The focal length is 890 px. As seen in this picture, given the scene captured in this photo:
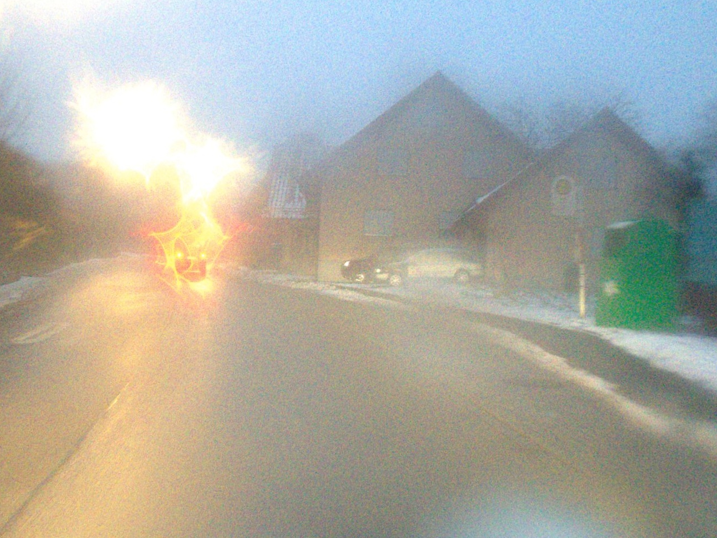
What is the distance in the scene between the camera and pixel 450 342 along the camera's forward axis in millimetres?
16094

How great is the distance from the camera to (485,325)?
753 inches

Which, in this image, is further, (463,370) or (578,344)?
(578,344)

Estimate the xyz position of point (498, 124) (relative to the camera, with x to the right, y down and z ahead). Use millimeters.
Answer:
(6440, -6315, 41104)

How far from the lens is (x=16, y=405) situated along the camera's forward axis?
8.63m

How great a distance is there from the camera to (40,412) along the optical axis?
8197 mm

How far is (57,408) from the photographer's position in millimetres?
8493

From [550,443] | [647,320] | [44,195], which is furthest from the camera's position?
[44,195]

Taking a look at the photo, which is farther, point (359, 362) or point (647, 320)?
point (647, 320)

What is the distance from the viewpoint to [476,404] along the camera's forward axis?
9289 millimetres

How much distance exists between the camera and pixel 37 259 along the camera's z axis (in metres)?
34.4

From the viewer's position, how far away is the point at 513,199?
35.5m

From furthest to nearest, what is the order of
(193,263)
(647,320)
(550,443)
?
1. (193,263)
2. (647,320)
3. (550,443)

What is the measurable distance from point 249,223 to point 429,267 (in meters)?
19.9

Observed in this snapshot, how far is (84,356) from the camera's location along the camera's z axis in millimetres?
12341

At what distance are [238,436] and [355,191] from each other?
34593 mm

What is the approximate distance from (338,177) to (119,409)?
33.7 meters

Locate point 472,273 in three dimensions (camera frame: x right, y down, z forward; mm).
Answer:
(4546, 184, 35926)

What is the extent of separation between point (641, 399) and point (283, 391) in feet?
12.4

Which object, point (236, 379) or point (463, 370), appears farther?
point (463, 370)

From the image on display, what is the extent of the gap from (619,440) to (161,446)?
153 inches

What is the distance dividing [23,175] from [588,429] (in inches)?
1122

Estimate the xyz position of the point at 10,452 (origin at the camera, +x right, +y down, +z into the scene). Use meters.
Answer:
(-2.64, 1.33, 6.62)
